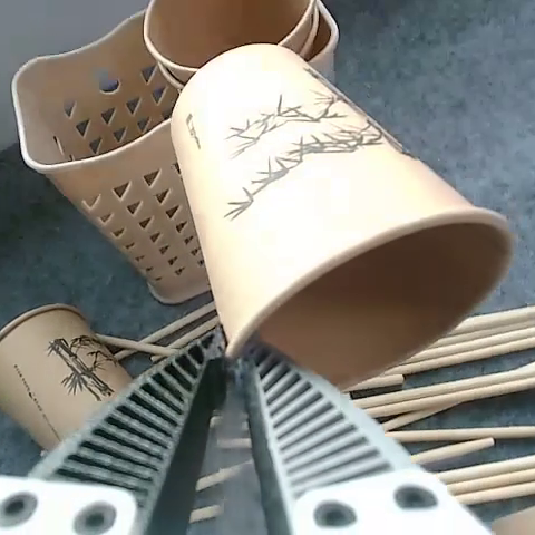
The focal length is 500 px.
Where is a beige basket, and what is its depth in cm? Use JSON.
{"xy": [94, 105], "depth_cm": 27.8}
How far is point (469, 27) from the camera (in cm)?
40.8
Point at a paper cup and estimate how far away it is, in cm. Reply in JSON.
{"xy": [188, 32], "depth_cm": 25.2}
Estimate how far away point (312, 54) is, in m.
0.221
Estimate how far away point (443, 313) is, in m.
0.149
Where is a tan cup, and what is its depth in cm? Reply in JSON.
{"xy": [45, 372], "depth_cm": 27.2}
